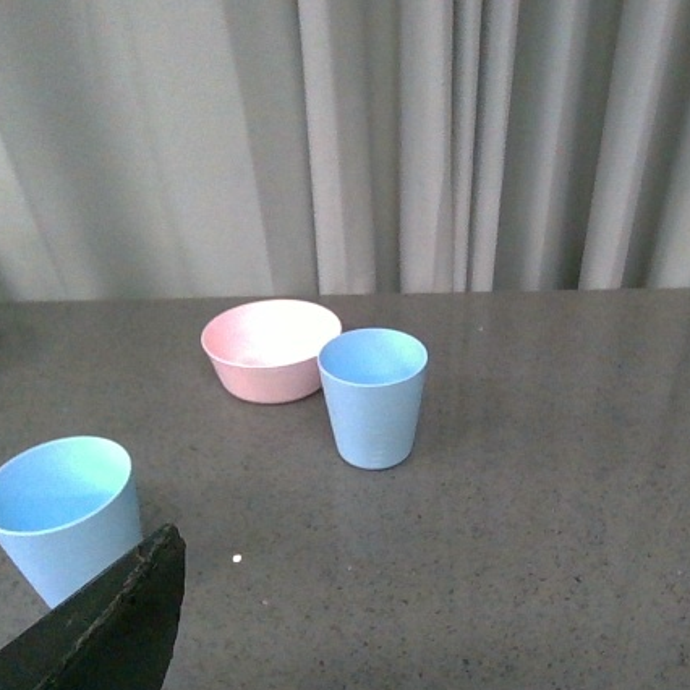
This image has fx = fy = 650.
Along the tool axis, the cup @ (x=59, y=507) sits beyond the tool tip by 22.1 cm.
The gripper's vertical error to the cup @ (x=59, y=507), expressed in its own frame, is 18.0 cm down.
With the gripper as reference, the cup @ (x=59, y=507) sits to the left.
